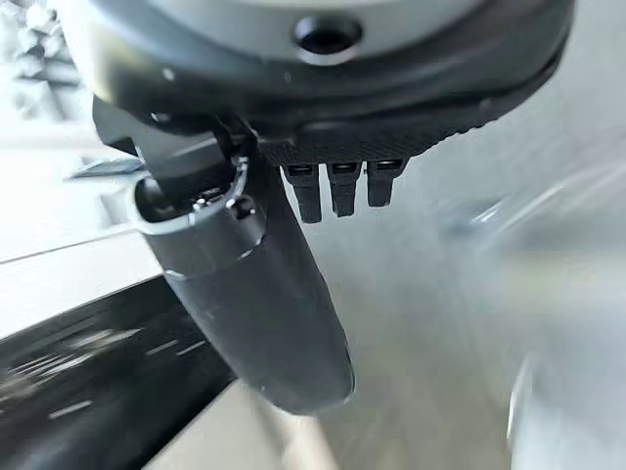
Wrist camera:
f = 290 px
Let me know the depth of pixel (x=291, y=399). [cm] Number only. 8.8
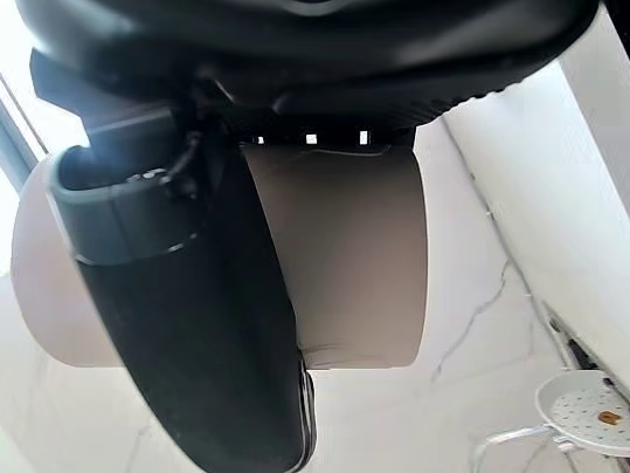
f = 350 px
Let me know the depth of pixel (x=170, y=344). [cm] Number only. 6.5
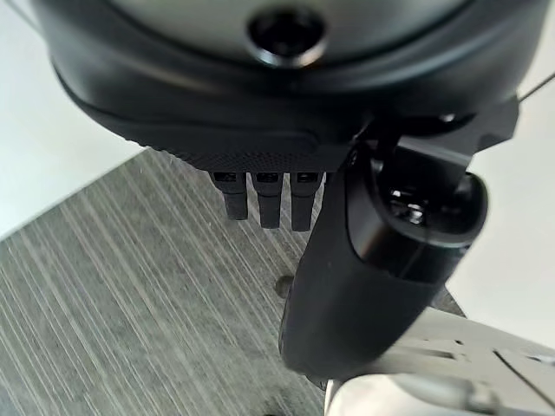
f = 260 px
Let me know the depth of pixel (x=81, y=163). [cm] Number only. 52.8
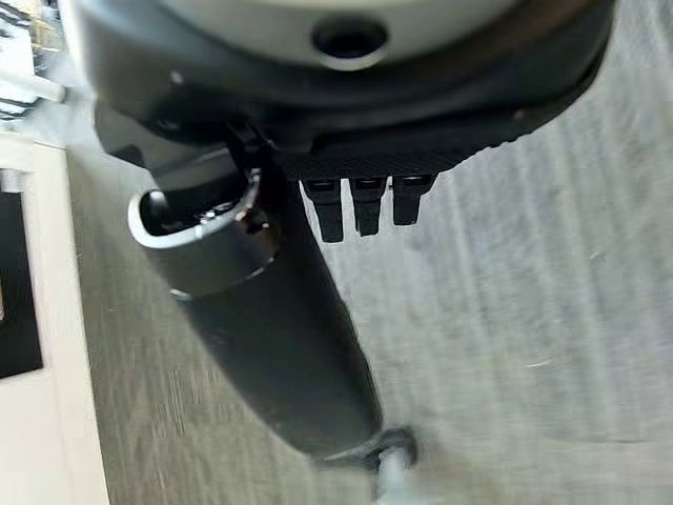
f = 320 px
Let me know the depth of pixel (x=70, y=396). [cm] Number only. 92.6
